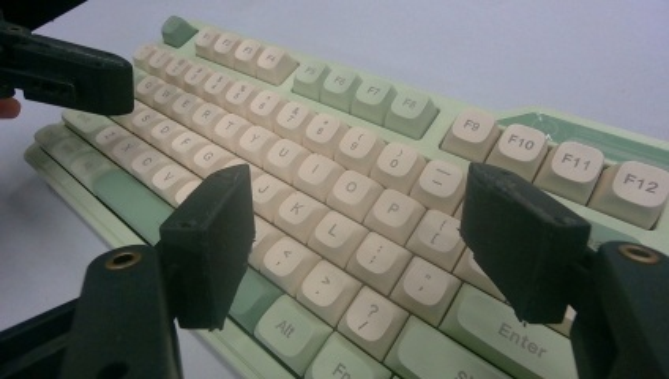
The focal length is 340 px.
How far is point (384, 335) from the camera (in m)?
0.106
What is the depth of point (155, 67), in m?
0.212
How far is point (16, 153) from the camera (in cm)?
23.8
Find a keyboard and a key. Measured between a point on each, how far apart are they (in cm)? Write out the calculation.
Keyboard: pixel (370, 302), depth: about 11.3 cm
Key: pixel (630, 193), depth: about 11.1 cm
Difference across the image: about 9.2 cm
Depth difference = 11.3 - 11.1 = 0.2 cm
Total distance = sqrt(difference across the image^2 + depth difference^2) = sqrt(9.2^2 + 0.2^2) = 9.2 cm
